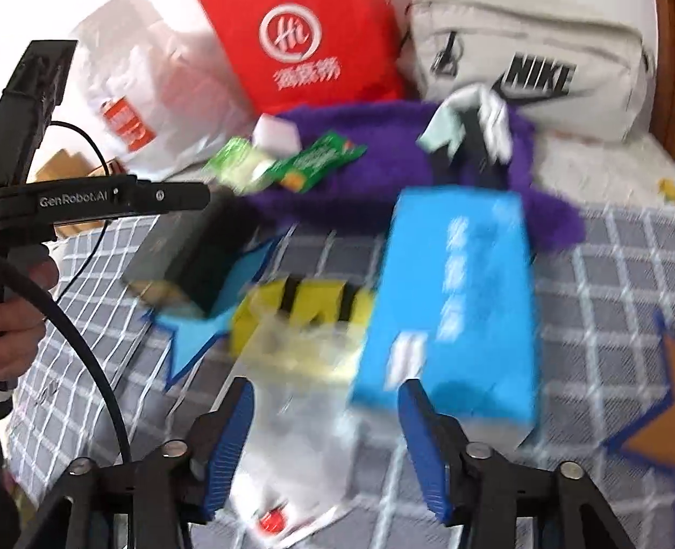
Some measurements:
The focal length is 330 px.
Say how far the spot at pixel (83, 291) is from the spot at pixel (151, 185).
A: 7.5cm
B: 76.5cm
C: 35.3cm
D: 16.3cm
C
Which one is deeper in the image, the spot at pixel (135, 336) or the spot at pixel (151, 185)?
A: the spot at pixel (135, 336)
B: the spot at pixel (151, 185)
A
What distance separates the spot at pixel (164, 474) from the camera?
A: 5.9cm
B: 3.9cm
A
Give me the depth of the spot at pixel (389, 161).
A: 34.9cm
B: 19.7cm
A
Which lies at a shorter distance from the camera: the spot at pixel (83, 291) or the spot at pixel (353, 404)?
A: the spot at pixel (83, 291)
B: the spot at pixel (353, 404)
B
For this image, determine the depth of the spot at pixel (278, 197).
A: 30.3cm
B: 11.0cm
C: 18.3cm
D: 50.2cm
A
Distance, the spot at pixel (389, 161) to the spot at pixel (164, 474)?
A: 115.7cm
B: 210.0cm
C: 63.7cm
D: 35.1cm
D
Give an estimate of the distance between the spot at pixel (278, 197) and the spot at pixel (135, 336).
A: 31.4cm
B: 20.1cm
B
